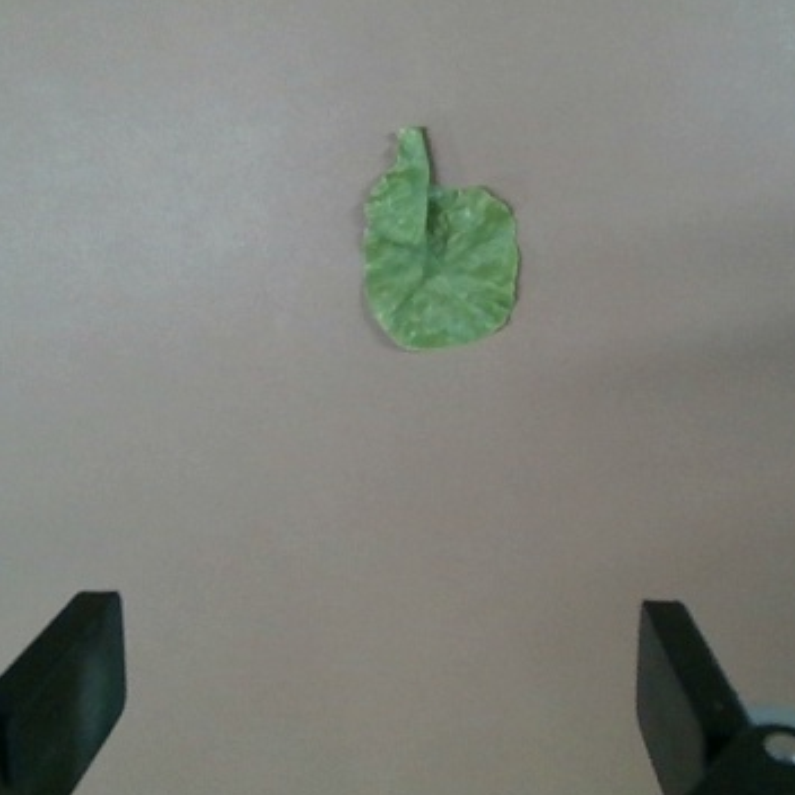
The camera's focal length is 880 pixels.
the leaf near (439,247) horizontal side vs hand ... right
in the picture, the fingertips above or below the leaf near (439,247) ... below
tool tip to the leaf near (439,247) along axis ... 0.430 metres
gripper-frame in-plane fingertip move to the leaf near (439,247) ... right 0.010 metres and up 0.068 metres
